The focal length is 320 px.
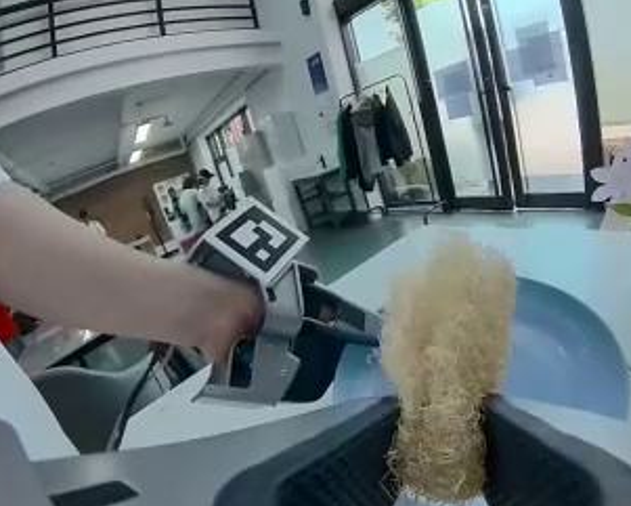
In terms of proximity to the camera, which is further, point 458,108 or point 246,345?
point 458,108

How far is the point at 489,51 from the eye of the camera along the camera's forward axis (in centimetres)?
213.5

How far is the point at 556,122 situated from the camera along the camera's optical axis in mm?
1935

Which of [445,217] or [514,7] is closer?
[514,7]

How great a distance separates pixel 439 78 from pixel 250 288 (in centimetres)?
320.7

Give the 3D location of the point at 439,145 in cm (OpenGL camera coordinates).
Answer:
(121.0, 111.7, -296.9)

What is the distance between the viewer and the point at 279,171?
4.413 metres

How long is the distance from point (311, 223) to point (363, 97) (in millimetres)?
1949

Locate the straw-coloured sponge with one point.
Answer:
[451,328]

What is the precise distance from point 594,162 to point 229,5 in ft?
15.969

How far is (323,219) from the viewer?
4478mm

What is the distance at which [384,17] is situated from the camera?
2871 millimetres

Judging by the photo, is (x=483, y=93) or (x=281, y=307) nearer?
(x=281, y=307)

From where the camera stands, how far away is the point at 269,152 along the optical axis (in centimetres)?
467.1

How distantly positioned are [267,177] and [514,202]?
334.5 cm

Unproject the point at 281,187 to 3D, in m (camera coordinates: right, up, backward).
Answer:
(-0.470, 0.870, -4.442)

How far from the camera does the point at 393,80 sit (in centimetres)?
303.7

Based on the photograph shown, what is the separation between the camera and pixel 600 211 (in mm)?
1846
